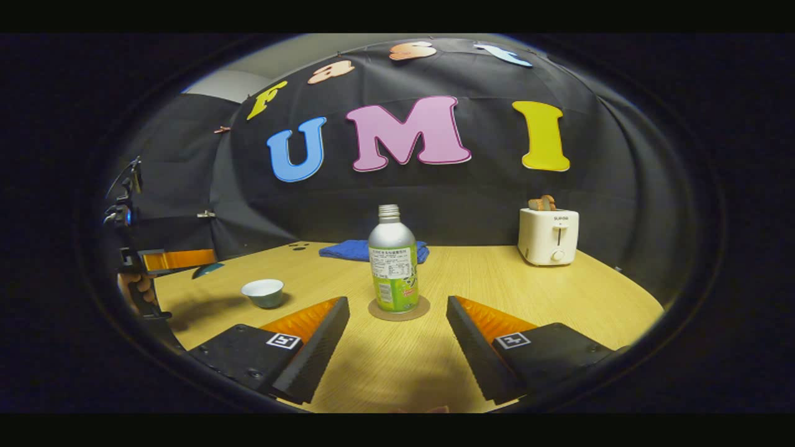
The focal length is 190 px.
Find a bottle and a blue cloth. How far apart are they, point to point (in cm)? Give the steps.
Bottle: at (390, 243), depth: about 23.4 cm
Blue cloth: at (351, 250), depth: about 55.4 cm
Offset in the image plane: about 13.3 cm
Depth offset = 55.4 - 23.4 = 32.0 cm
Straight-line distance = sqrt(offset in the image plane^2 + depth offset^2) = sqrt(13.3^2 + 32.0^2) = 34.7 cm
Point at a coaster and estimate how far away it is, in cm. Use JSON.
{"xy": [423, 306], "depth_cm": 27.1}
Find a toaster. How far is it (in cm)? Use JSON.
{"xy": [548, 227], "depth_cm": 31.5}
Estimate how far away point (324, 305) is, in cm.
12.4
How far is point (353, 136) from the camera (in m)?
0.532
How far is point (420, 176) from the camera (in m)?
0.538
